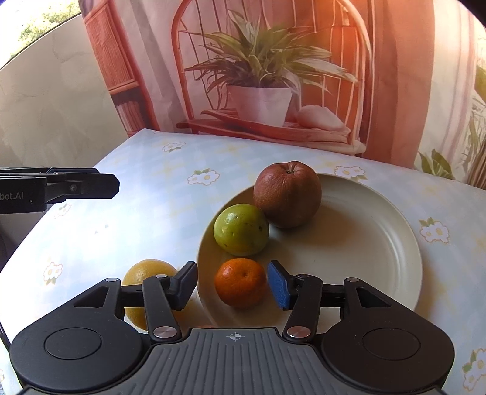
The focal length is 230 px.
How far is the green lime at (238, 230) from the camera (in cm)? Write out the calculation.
Actual size ≈ 4.8 cm
Edge pixels: (213, 230), (268, 230)
Size in the image = 268 − 213 = 55 px
Distance from the camera = focal length × actual size / size in the image = 230 × 4.8 / 55 = 20.1 cm
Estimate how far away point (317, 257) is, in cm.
19.2
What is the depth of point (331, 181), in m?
0.231
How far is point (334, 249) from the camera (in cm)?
19.3
